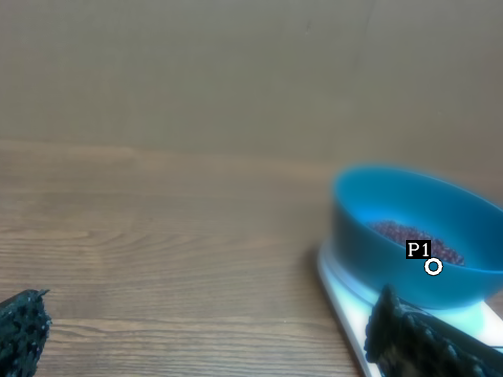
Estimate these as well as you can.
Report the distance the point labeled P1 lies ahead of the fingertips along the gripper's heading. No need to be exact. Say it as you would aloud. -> One hundred twenty-eight millimetres
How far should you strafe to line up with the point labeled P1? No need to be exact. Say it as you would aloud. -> Right: one hundred sixty-two millimetres
